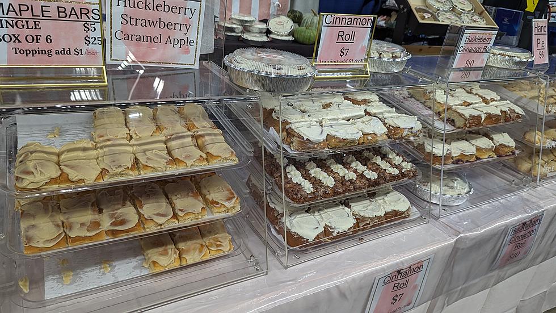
**Set the gripper width for the gold sign holder at pixel column 347, row 69: how wide is it in m? Tell me briefly.**
0.142 m, roughly.

**Set the gripper width for the price sign holder at pixel column 343, row 45: how wide is it in m? Tell me briefly.**
0.137 m, roughly.

**How long is the clear plastic lid at pixel column 269, row 62 at its longest point in m? Tell me briefly.**
around 0.208 m

